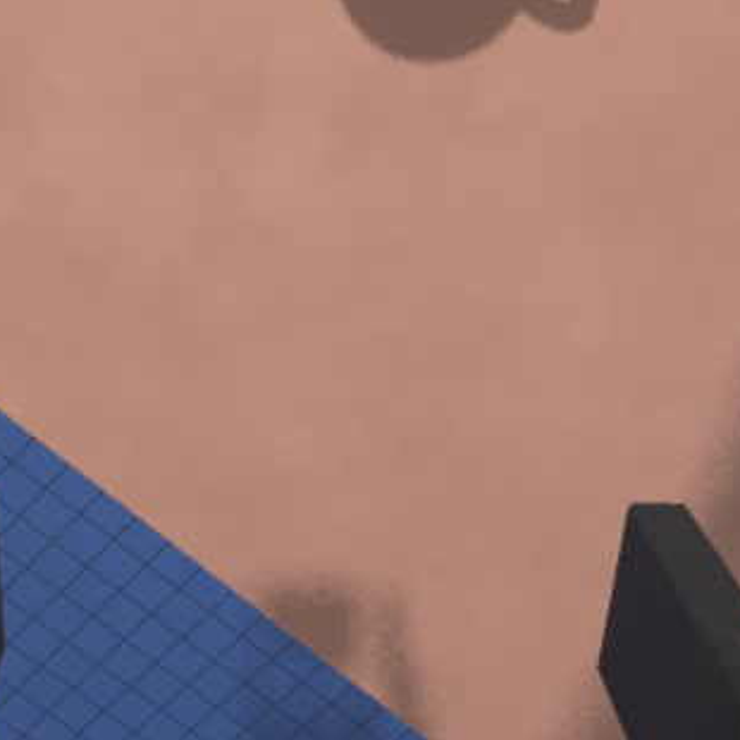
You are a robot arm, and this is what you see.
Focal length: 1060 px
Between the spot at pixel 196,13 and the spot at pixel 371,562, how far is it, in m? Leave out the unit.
0.267
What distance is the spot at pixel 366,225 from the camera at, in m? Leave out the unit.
0.451
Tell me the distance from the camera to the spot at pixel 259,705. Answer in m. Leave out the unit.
1.347
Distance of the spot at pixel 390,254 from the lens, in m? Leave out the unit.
0.457
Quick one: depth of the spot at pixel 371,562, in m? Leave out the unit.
0.519
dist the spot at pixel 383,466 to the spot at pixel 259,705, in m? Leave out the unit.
0.940
